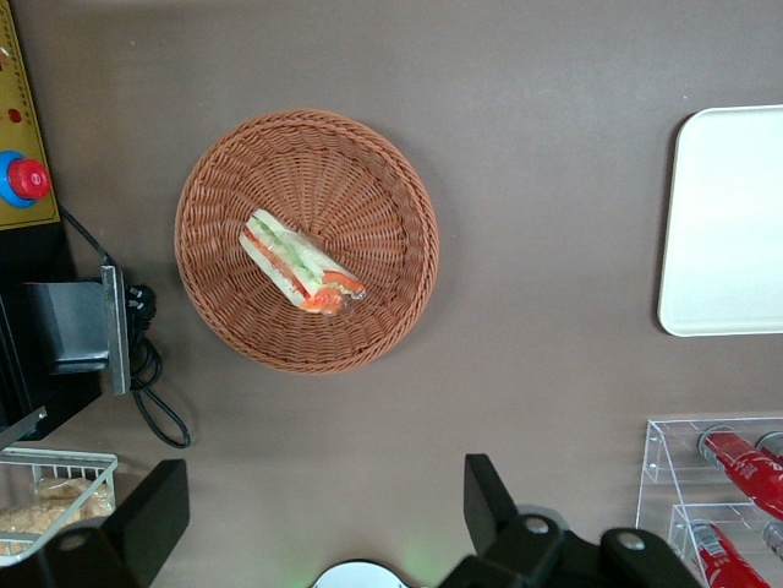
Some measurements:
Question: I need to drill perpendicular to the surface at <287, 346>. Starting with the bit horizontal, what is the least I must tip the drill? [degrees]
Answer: 37 degrees

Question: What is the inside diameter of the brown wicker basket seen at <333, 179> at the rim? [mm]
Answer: 275 mm

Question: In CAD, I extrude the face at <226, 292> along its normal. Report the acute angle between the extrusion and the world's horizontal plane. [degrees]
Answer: 33 degrees

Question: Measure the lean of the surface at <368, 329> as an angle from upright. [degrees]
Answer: 43 degrees

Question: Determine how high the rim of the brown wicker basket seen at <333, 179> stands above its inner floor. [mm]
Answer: 40 mm

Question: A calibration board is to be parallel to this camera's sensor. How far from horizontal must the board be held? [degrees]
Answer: 15 degrees

